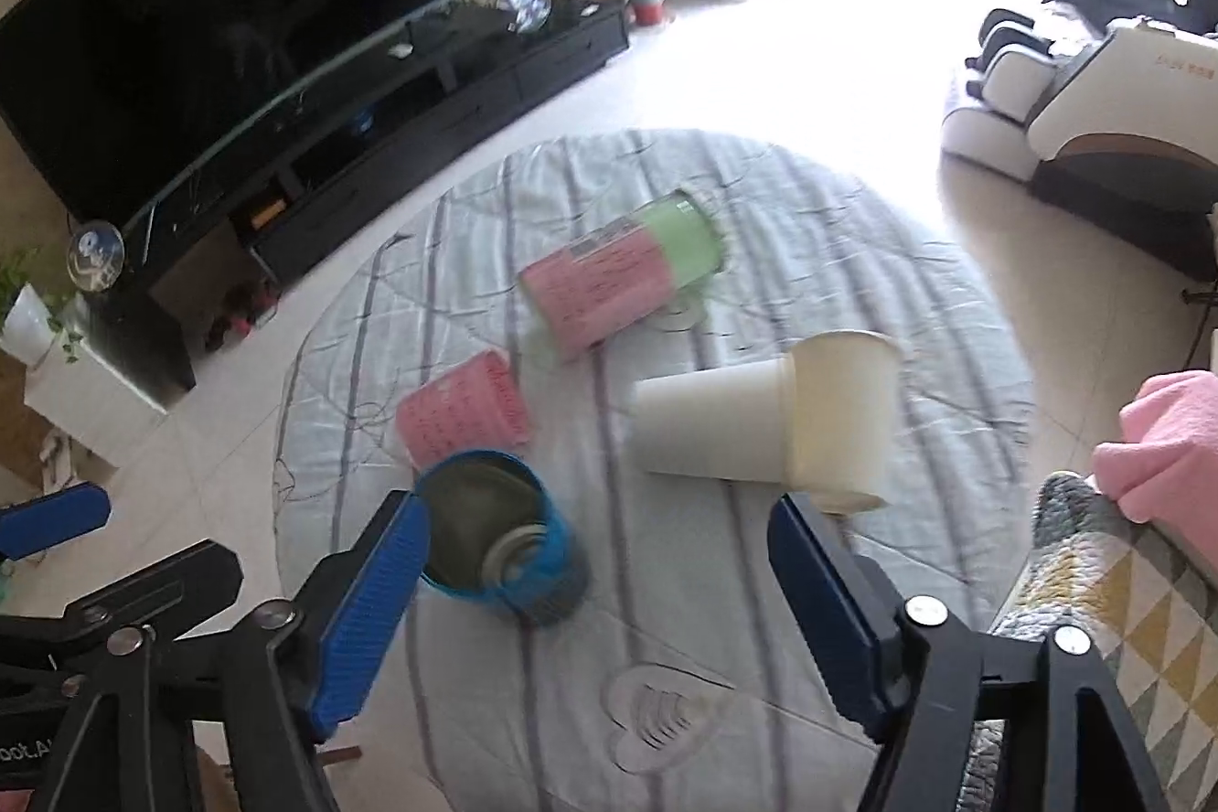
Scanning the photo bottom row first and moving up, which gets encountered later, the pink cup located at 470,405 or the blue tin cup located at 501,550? the pink cup
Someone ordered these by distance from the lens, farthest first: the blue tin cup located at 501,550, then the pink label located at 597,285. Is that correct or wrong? wrong
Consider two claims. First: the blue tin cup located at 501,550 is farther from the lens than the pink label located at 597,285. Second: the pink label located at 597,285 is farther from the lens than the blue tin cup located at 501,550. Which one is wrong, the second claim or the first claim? the first claim
